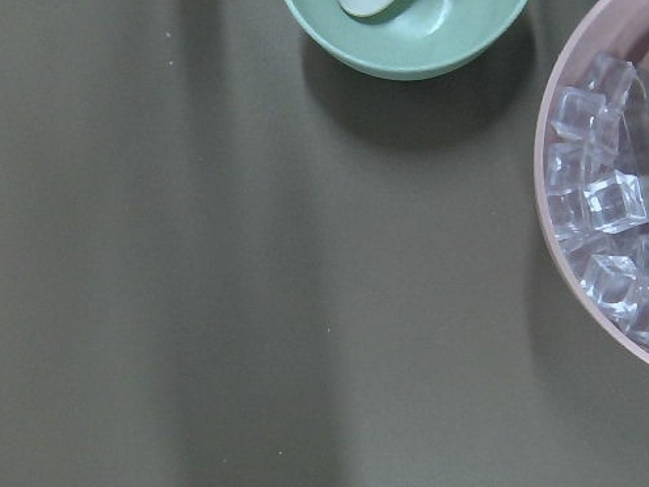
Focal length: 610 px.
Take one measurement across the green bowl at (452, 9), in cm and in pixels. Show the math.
Actual size ~ 10.6 cm
Edge pixels: (299, 22), (510, 22)
Apparent size = 510 - 299 = 211 px
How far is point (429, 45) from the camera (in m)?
0.352
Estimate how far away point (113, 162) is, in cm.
35.7
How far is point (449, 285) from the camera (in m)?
0.348
